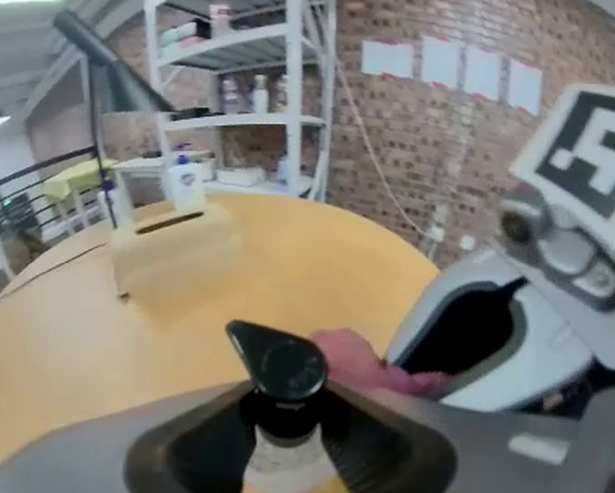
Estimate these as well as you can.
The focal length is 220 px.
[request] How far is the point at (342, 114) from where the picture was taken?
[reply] 1.409 meters
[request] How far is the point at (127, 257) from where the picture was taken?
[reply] 0.279 meters
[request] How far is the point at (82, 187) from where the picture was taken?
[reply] 1.433 meters
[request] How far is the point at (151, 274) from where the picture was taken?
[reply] 0.309 meters
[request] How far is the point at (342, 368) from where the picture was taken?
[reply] 0.101 meters
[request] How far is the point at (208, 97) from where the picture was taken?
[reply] 1.636 meters
